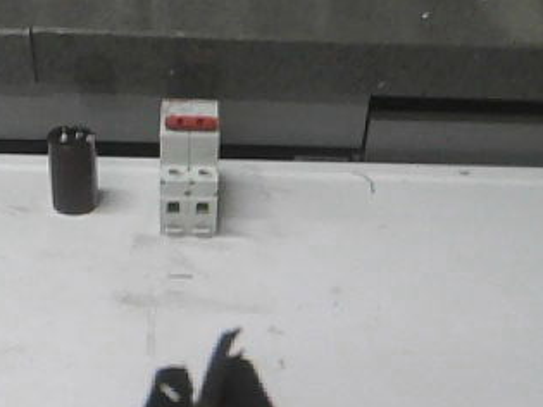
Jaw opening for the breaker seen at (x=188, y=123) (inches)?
About 1.3 in.
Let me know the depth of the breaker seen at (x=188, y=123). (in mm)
About 496 mm.
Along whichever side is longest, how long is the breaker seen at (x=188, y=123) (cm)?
About 8.1 cm.
